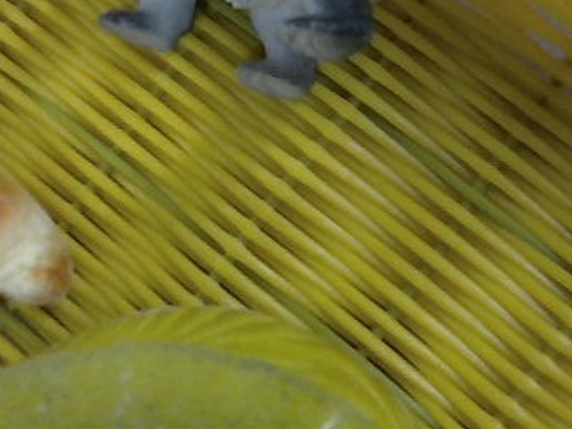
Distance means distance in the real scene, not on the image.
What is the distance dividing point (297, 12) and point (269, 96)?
36 millimetres

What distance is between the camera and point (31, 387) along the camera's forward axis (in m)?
0.111

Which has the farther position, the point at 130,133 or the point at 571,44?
the point at 130,133

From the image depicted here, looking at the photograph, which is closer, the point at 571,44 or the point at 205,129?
the point at 571,44

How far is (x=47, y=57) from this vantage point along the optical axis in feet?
0.617

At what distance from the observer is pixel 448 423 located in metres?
0.168

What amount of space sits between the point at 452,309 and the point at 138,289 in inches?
2.81

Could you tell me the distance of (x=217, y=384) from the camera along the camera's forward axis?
0.109m

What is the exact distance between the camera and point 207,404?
10.8cm

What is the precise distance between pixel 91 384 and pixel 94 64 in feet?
0.323

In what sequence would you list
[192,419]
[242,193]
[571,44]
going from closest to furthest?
[192,419] → [571,44] → [242,193]

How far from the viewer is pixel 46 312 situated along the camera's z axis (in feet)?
0.606

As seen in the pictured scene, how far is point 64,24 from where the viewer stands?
0.609ft

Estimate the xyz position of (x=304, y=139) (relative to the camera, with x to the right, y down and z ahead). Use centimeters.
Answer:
(0.4, -1.7, 17.5)

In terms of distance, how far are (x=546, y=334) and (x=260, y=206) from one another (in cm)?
6.8

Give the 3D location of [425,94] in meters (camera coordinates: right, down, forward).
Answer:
(0.032, -0.027, 0.173)

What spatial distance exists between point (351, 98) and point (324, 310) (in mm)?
49

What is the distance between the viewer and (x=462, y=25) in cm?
17.0

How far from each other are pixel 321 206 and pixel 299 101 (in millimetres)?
25

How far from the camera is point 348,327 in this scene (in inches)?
6.78

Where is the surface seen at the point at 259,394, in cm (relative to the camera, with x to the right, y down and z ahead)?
(-0.4, 2.5, 10.9)

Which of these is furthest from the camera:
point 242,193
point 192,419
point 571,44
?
point 242,193
